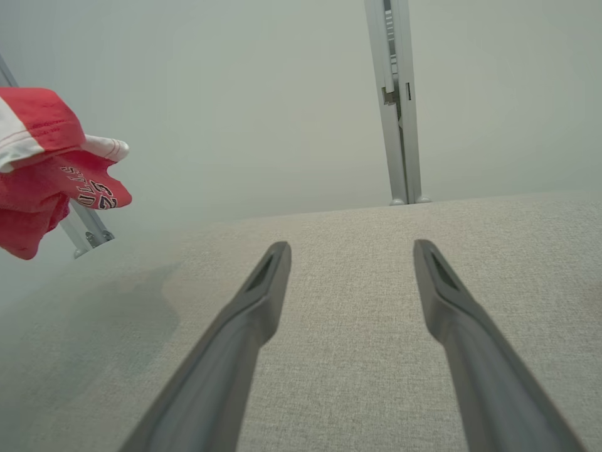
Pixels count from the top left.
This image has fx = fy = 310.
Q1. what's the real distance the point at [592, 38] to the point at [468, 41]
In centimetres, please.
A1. 21.3 cm

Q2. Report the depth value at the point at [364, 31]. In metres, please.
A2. 0.595 m

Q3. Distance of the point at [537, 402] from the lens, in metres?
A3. 0.053 m

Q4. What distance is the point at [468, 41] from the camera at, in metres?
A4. 0.541 m

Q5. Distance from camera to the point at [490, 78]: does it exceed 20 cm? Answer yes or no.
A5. yes

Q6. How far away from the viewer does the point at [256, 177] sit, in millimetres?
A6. 850 mm

